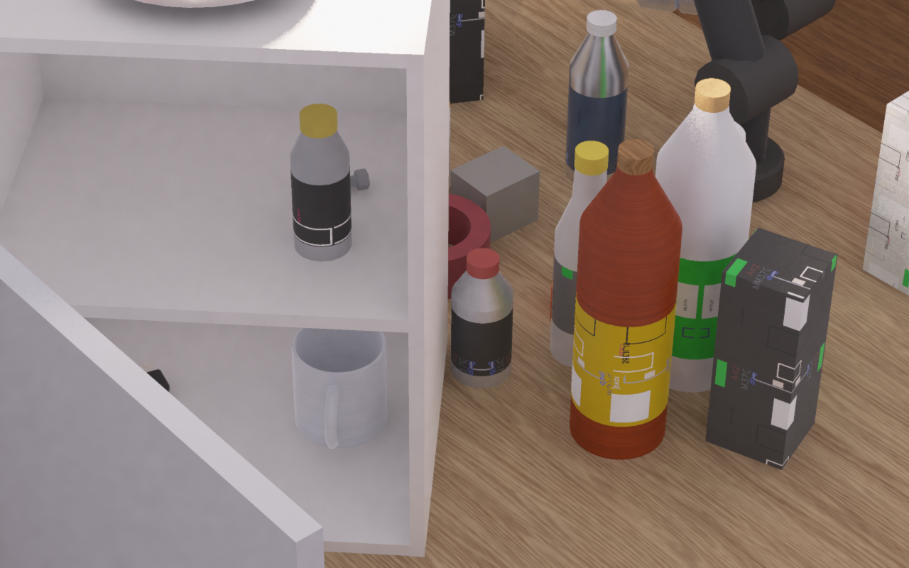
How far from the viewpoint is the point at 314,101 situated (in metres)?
2.059

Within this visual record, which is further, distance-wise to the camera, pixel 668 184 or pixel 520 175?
pixel 520 175

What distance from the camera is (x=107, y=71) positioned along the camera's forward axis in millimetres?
2053

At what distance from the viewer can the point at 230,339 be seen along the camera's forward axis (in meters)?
2.201

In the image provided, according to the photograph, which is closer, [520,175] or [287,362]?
[287,362]

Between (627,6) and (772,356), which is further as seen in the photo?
(627,6)

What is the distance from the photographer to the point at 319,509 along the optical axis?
2.019m

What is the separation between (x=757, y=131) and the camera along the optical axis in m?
2.365

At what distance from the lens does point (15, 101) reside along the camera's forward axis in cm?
197.1

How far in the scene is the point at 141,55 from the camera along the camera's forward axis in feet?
5.551

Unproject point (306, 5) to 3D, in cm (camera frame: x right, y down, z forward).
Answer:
(-11.1, -20.8, 172.8)

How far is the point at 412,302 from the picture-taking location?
5.964 feet

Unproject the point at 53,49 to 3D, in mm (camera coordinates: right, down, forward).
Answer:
(-293, -172, 1693)

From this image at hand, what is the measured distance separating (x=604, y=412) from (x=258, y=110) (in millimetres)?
410

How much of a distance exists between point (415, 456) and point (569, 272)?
291 millimetres

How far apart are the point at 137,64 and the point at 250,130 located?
0.384 feet

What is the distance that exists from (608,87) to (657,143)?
162 millimetres
